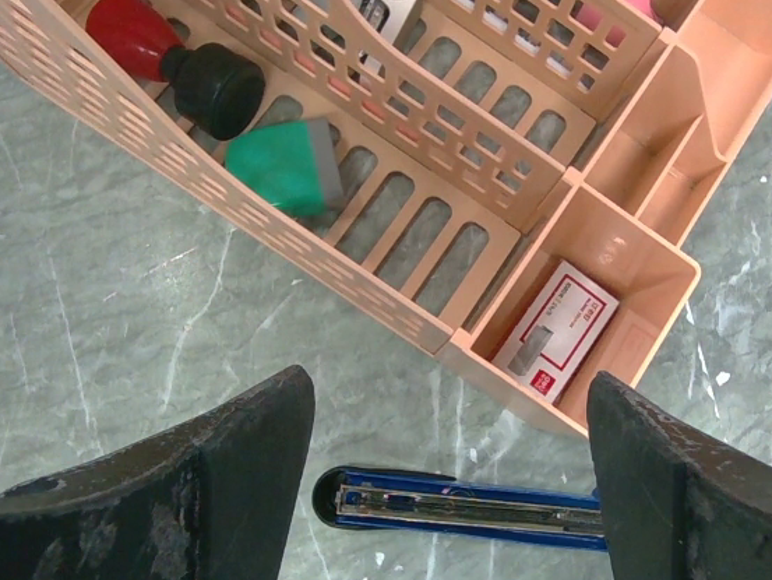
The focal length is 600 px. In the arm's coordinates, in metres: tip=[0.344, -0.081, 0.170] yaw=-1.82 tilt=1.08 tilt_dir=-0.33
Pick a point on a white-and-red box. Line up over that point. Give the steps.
White-and-red box: pixel (557, 330)
Spot straight below the gripper: (413, 401)
Offset right in the image ≈ 0.070 m
Offset up in the image ≈ 0.036 m
Image right, in the arm's axes = (cos(yaw), sin(yaw)) = (cos(-1.82), sin(-1.82)) = (-0.247, -0.969)
Image up, in the arm's axes = (-sin(yaw), cos(yaw)) = (0.969, -0.247)
Move = offset right × image right + offset up × image up = 0.070 × (-0.247, -0.969) + 0.036 × (0.969, -0.247) = (0.018, -0.077) m
Goal = tip + move = (0.344, -0.081) + (0.018, -0.077) = (0.362, -0.158) m
Distance to move = √(0.018² + (-0.077)²) = 0.079 m
Lined up before the move (within 0.02 m)? 0.079 ≥ 0.02, so no
